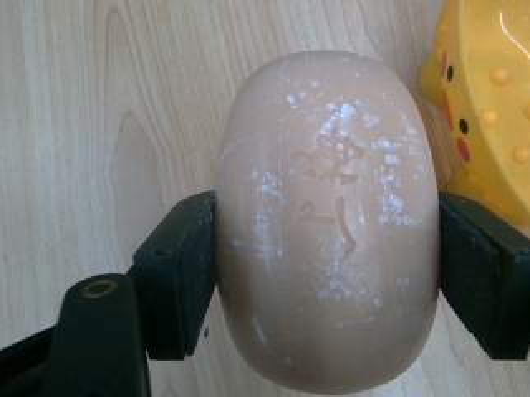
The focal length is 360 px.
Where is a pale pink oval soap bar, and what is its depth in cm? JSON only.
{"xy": [327, 192], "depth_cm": 7.7}
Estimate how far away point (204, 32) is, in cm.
18.4
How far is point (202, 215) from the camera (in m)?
0.082
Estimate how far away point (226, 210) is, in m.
0.084
